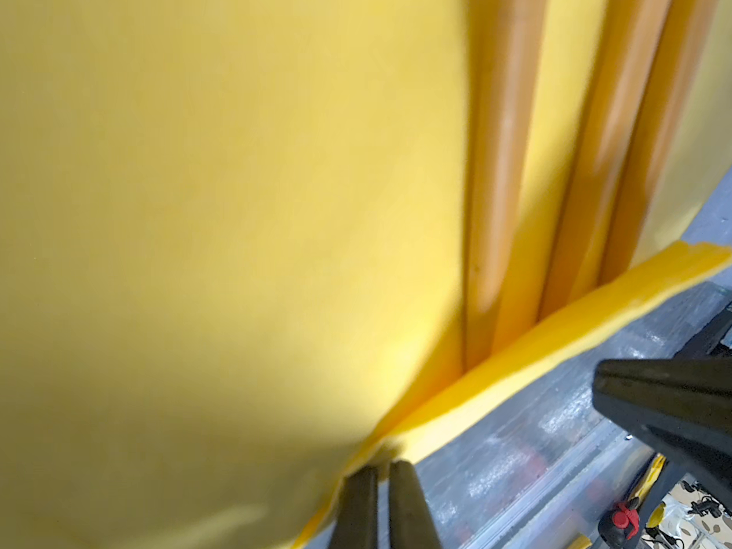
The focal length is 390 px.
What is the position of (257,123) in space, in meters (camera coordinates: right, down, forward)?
(-0.011, -0.015, 0.041)

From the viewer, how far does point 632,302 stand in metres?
0.094

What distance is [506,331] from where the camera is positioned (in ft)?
0.318

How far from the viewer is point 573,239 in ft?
0.297

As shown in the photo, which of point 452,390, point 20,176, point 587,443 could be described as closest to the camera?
point 20,176

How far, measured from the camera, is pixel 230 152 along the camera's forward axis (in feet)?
0.135

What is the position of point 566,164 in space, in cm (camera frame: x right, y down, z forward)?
(4.1, -2.1, 7.8)

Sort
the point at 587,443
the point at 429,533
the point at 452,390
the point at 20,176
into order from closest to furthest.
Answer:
the point at 20,176, the point at 429,533, the point at 452,390, the point at 587,443

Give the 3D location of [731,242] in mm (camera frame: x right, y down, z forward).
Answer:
(190, -16, 199)

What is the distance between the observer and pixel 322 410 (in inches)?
2.87

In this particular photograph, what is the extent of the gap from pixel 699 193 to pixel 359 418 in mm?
139

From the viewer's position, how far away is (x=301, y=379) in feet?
0.216

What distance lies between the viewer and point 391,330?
7.2cm

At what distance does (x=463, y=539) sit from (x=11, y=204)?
0.701 feet

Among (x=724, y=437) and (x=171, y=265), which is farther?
(x=724, y=437)

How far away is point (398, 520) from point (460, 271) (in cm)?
4.6

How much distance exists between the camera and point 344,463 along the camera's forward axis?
8.7cm

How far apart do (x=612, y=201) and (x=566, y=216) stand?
0.014 metres

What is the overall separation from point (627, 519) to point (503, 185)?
680 mm

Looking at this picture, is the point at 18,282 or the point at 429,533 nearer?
the point at 18,282

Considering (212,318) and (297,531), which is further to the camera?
(297,531)

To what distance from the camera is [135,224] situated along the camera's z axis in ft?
0.133
